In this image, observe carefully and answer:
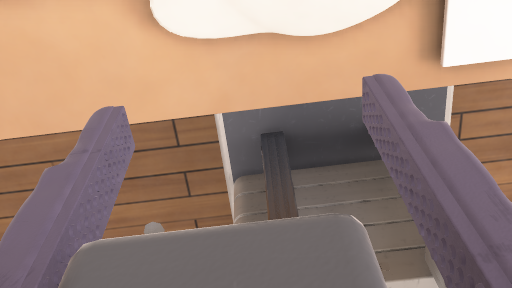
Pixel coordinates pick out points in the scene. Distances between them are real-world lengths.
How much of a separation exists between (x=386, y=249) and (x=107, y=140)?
85.3cm

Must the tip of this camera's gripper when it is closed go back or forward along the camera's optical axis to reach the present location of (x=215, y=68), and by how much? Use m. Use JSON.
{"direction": "forward", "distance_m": 0.325}

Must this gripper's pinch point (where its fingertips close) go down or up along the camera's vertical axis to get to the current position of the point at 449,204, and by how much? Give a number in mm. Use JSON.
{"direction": "down", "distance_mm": 23}

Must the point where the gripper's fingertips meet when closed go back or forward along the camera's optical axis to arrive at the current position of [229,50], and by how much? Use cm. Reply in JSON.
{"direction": "forward", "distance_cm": 31.6}

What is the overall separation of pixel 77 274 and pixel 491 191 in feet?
0.283

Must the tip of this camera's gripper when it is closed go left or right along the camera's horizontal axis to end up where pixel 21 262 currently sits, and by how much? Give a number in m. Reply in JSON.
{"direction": "left", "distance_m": 0.044}

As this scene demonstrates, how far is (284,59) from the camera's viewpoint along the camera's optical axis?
49.1cm

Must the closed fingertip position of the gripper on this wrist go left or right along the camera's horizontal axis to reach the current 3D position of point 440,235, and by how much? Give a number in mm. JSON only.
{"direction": "right", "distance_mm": 43}

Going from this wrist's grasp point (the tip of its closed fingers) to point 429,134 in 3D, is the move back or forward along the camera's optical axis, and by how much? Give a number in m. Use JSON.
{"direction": "back", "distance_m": 0.045}

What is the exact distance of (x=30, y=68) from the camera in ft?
1.594

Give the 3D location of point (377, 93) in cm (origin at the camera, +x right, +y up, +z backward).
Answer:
(3.8, 1.6, -15.0)

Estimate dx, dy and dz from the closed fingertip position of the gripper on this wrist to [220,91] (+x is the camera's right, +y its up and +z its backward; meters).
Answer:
(-0.033, 0.044, -0.337)

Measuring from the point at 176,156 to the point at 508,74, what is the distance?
1049 millimetres

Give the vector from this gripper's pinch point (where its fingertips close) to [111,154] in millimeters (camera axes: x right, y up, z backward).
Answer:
(-39, -14, 24)

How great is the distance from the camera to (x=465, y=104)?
1.372 metres

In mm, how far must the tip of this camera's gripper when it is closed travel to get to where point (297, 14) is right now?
296

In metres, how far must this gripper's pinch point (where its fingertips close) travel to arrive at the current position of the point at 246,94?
0.343

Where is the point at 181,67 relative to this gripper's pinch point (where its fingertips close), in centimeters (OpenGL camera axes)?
(-7.2, 6.7, -32.3)

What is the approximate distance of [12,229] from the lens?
0.356 ft

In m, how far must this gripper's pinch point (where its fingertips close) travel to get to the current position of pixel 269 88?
0.341
